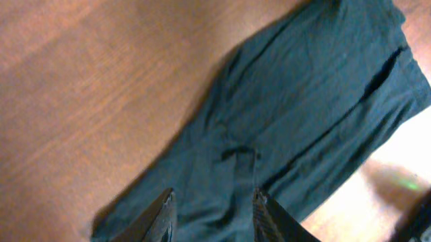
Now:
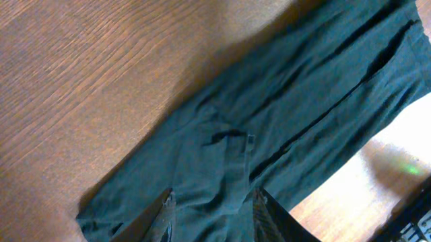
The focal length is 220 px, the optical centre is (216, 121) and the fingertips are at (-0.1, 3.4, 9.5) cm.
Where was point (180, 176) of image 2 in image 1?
[192, 193]
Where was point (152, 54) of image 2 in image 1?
[170, 75]
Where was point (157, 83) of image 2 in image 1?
[174, 102]
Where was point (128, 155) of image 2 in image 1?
[143, 172]
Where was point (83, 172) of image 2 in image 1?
[100, 188]
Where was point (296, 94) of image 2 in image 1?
[299, 112]
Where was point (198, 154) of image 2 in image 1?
[209, 171]
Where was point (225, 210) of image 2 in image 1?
[235, 226]
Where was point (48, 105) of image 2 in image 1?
[71, 122]
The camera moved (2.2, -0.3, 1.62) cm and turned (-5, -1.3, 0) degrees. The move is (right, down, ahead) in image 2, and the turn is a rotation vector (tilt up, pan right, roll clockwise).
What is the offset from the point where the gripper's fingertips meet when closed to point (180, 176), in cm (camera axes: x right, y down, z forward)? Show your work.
Match in image 1: (192, 193)
Lens distortion: small
Corrected for the turn = (192, 193) rotated by (5, 1.3, 0) degrees = (198, 172)
Disparity in x = 198 - 180 = 18 px
Pixels from centre = 198 - 216 = -18 px
Depth = (focal length * move right - pixels from centre * move ahead) / disparity = (220 * 2.2 - (-18) * 1.62) / 18 = (484 - (-29.16)) / 18 = 513.16 / 18 = 28.5 cm
Right of the camera = (x - centre x) * depth / focal length = (180 - 216) * 28.5 / 220 = -4.7 cm
Down from the camera = (y - centre y) * depth / focal length = (176 - 121) * 28.5 / 220 = 7.1 cm
From the fingertips = (right, down, depth) - fingertips = (-4.7, 7.1, 28.5) - (-0.1, 3.4, 9.5) = (-4.6, 3.7, 19.0) cm
Would the fingertips close on that exact spot? no
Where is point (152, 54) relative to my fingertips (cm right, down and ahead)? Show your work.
Match in image 1: (170, 75)
Lens distortion: small
Corrected for the turn = (170, 75) rotated by (5, 1.3, 0) degrees = (174, 55)
Disparity in x = 174 - 152 = 22 px
Pixels from centre = 174 - 216 = -42 px
Depth = (focal length * move right - pixels from centre * move ahead) / disparity = (220 * 2.2 - (-42) * 1.62) / 22 = (484 - (-68.04)) / 22 = 552.04 / 22 = 25.1 cm
Right of the camera ~ -7.3 cm
Down from the camera ~ -7.8 cm
From the fingertips = (right, down, depth) - fingertips = (-7.3, -7.8, 25.1) - (-0.1, 3.4, 9.5) = (-7.2, -11.2, 15.6) cm
Would the fingertips close on that exact spot? no
